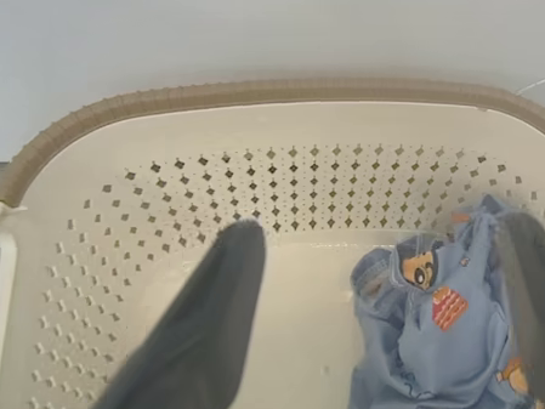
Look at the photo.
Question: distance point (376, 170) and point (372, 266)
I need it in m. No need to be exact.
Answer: 0.06 m.

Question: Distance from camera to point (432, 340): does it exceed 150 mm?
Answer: Yes.

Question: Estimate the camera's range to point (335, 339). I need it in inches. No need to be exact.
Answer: 15 in.

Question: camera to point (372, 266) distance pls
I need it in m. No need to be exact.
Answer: 0.34 m.

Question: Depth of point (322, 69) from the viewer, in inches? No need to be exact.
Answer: 12 in.

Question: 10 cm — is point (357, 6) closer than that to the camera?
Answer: No.

